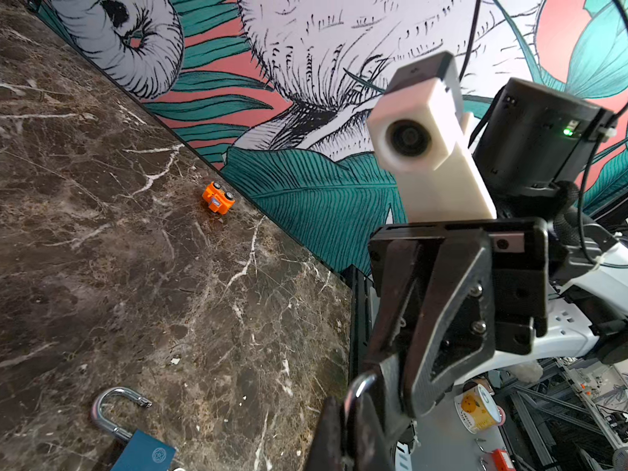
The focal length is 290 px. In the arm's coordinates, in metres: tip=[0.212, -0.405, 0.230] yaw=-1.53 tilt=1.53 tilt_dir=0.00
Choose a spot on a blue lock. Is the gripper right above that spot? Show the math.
Blue lock: at (136, 465)
Spot straight below the gripper: (344, 412)
Gap right in the picture ≈ -0.017 m
Gap up in the picture ≈ 0.050 m (as if seen from straight overhead; perspective puts the point's pixel below the landing spot)
Picture right, in the arm's axes = (cos(yaw), sin(yaw)) = (cos(-1.53), sin(-1.53)) = (0.041, -0.999)
Picture up, in the arm's axes = (-sin(yaw), cos(yaw)) = (0.999, 0.041)
Move = gap right × picture right + gap up × picture up = -0.017 × (0.041, -0.999) + 0.050 × (0.999, 0.041) = (0.049, 0.019) m
Target = tip + move = (0.212, -0.405) + (0.049, 0.019) = (0.261, -0.386) m
Length of the move = √(0.049² + 0.019²) = 0.053 m
Lined up (within 0.02 m)? 0.053 ≥ 0.02, so no
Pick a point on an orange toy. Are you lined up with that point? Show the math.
Orange toy: at (218, 197)
Spot straight below the gripper: (344, 412)
Gap right in the picture ≈ -0.093 m
Gap up in the picture ≈ 0.361 m
Picture right, in the arm's axes = (cos(yaw), sin(yaw)) = (cos(-1.53), sin(-1.53)) = (0.041, -0.999)
Picture up, in the arm's axes = (-sin(yaw), cos(yaw)) = (0.999, 0.041)
Move = gap right × picture right + gap up × picture up = -0.093 × (0.041, -0.999) + 0.361 × (0.999, 0.041) = (0.357, 0.108) m
Target = tip + move = (0.212, -0.405) + (0.357, 0.108) = (0.569, -0.297) m
Length of the move = √(0.357² + 0.108²) = 0.373 m
Lined up (within 0.02 m)? 0.373 ≥ 0.02, so no
